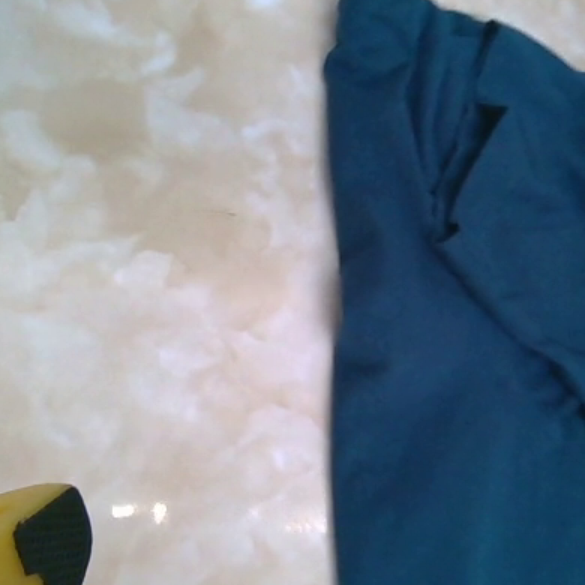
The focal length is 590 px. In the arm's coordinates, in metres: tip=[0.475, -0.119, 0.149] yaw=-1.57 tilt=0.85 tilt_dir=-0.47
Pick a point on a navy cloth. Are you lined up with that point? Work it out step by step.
Navy cloth: at (524, 395)
Going straight down, the gripper lands at: (194, 492)
Gap right in the image ≈ 0.139 m
Gap up in the image ≈ 0.041 m
Image right, in the arm's axes = (cos(yaw), sin(yaw)) = (cos(-1.57), sin(-1.57)) = (0.001, -1.000)
Image up, in the arm's axes = (-sin(yaw), cos(yaw)) = (1.000, 0.001)
Move = gap right × image right + gap up × image up = 0.139 × (0.001, -1.000) + 0.041 × (1.000, 0.001) = (0.041, -0.139) m
Goal = tip + move = (0.475, -0.119) + (0.041, -0.139) = (0.516, -0.258) m
Length of the move = √(0.041² + (-0.139)²) = 0.145 m
Lined up (within 0.02 m)? 0.145 ≥ 0.02, so no
